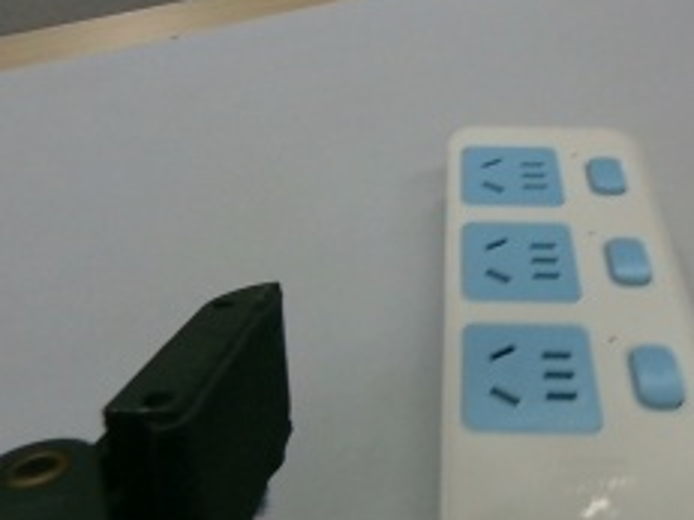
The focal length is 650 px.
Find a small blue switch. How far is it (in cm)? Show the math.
Pixel: (653, 368)
Opposite edges: (632, 377), (680, 377)
Size in the image = 680 - 632 = 48 px
Actual size: about 1.3 cm
Distance from the camera = focal length * actual size / size in the image = 650 * 1.3 / 48 = 17.6 cm
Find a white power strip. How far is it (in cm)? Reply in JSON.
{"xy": [602, 515], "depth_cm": 14.9}
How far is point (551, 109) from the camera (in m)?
0.313
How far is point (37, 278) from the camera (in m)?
0.230
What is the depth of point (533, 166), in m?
0.230
